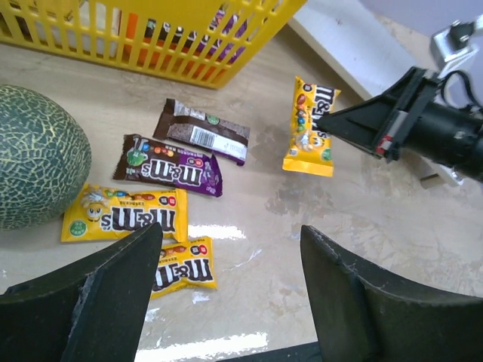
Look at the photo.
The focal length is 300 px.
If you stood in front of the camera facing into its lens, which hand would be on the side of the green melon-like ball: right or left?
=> right
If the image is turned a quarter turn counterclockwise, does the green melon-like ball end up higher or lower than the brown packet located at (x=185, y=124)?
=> lower
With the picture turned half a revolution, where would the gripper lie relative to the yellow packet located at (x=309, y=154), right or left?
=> right
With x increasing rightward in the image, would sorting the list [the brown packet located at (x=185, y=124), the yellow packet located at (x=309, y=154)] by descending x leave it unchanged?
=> no
